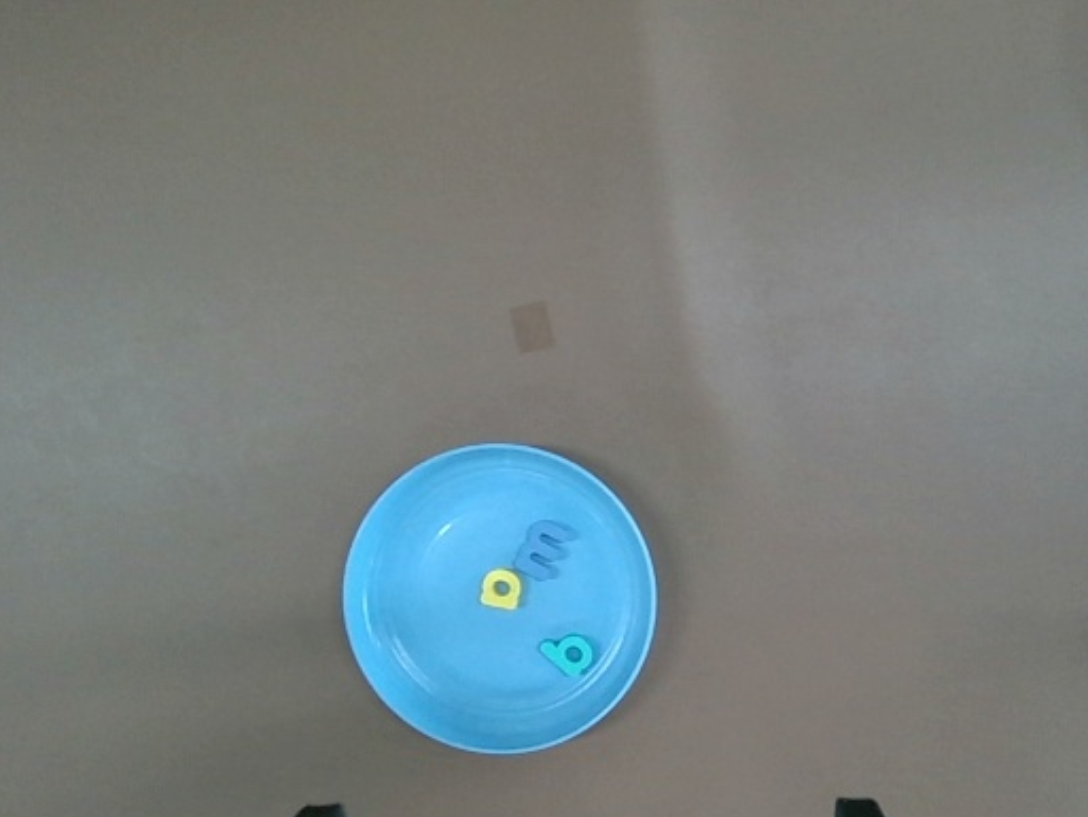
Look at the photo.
<question>Before I pick it up, is the blue plate wider than 410 millimeters?</question>
<answer>nope</answer>
<question>Where along the depth axis is the blue plate, counting from the camera? Roughly is fine.</question>
<answer>543 millimeters</answer>
